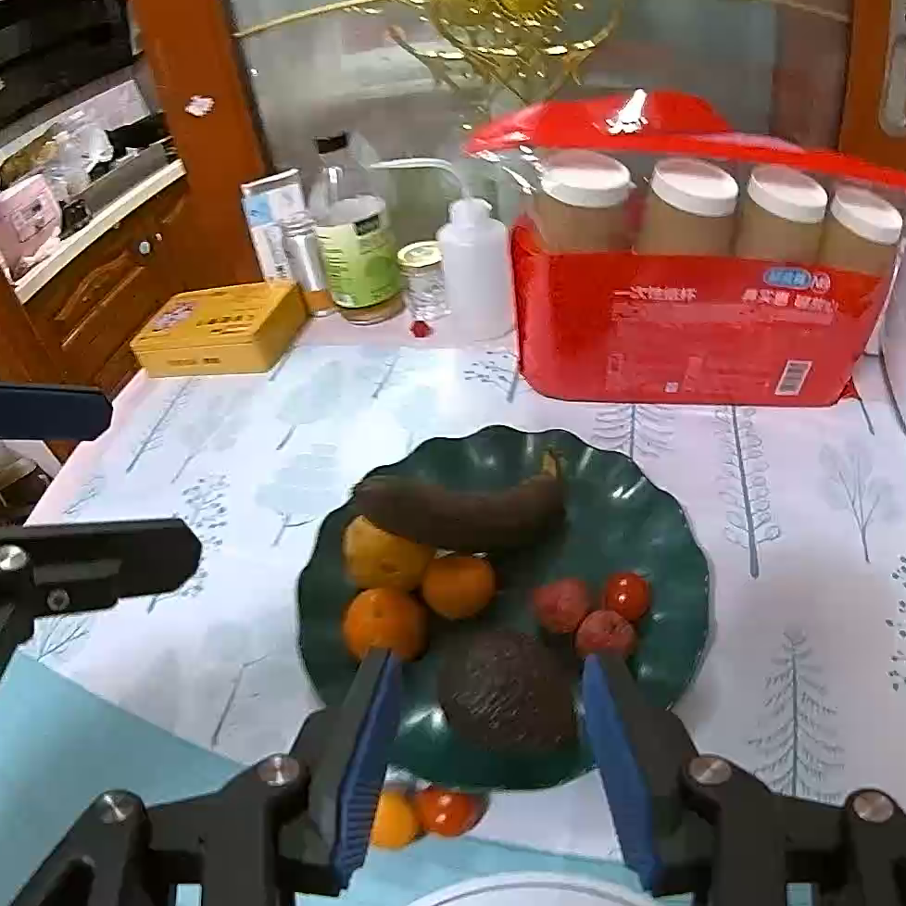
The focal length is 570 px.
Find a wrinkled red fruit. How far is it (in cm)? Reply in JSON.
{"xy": [563, 602], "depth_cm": 29.8}
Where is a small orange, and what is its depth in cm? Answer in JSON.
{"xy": [388, 619], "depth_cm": 29.5}
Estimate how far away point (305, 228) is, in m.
0.482
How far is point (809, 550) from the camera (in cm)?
33.7
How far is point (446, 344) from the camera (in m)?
0.503
